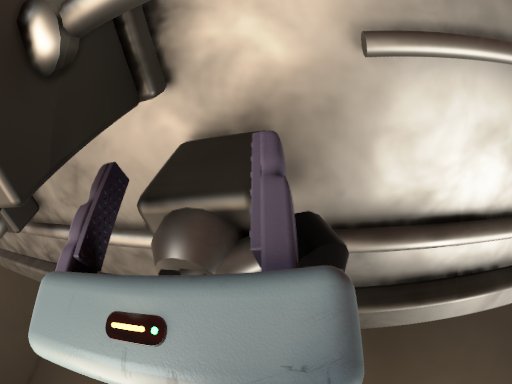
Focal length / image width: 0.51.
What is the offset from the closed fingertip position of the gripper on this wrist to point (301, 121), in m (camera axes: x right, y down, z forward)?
(0.031, -0.027, 0.055)

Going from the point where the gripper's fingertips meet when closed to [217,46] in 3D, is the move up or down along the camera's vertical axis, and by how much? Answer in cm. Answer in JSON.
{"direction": "up", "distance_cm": 7.1}

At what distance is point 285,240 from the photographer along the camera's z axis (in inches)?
2.99

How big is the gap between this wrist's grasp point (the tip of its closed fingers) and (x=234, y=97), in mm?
69

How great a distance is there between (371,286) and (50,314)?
299 millimetres

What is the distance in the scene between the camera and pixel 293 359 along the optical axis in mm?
44

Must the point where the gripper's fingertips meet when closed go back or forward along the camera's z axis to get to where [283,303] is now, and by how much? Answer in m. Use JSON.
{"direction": "back", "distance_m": 0.065}

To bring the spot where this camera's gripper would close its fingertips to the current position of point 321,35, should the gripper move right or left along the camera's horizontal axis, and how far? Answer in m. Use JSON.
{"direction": "right", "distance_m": 0.039}

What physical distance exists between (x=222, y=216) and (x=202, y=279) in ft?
0.223

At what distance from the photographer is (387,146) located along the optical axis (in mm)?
170

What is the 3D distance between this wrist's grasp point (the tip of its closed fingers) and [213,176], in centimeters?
3.3

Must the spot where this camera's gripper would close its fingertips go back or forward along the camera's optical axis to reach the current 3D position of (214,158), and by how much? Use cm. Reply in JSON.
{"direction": "forward", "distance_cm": 3.9}

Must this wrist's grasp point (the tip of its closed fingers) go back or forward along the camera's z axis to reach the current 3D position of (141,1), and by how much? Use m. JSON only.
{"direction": "back", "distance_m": 0.046}

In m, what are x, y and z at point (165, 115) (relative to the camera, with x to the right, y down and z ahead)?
(-0.068, -0.058, 0.185)

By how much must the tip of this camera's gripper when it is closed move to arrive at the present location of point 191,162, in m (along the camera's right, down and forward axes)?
(-0.039, 0.002, 0.041)

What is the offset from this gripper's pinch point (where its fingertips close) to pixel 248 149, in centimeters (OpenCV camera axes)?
(-0.4, -0.5, 3.8)

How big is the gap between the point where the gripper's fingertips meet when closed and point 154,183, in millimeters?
69

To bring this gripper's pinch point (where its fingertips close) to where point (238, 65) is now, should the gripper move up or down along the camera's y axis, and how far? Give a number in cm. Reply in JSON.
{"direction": "up", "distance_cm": 6.0}

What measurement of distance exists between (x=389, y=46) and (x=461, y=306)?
0.986 feet

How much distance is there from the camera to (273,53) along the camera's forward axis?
0.480 ft
